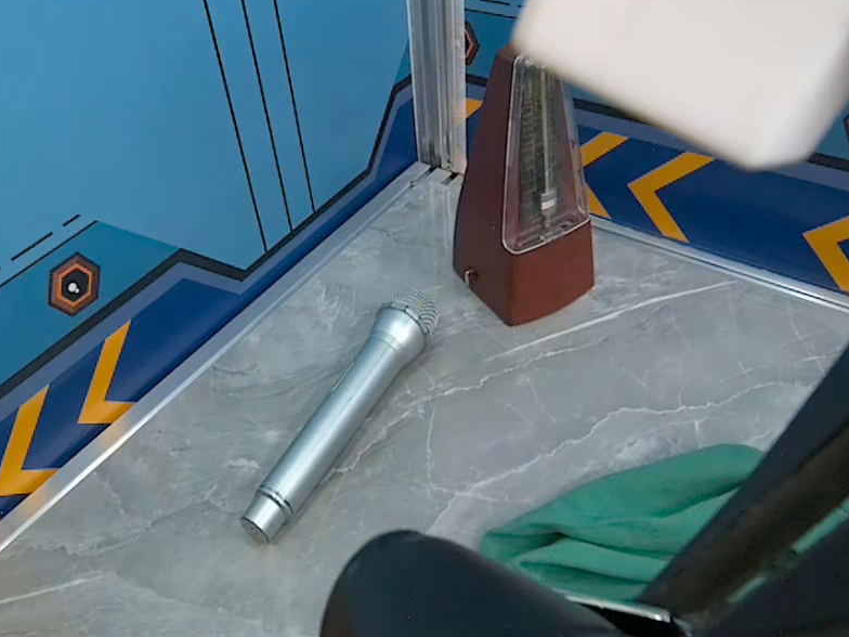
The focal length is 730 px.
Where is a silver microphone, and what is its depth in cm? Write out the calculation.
Pixel: (400, 335)
Endpoints: (258, 540), (425, 294)
Apparent span = sqrt((425 - 258)**2 + (540 - 294)**2) = 297 px
True span ~ 23.1 cm
Depth = focal length * true span / apparent span = 730 * 23.1 / 297 = 56.8 cm
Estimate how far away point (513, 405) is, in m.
0.571
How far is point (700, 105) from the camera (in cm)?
6.7
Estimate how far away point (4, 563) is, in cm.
52.8
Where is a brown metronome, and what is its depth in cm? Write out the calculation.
Pixel: (523, 222)
Endpoints: (506, 49), (528, 321)
Apparent span = sqrt((528 - 506)**2 + (321 - 49)**2) = 273 px
True span ~ 20.6 cm
Depth = focal length * true span / apparent span = 730 * 20.6 / 273 = 55.1 cm
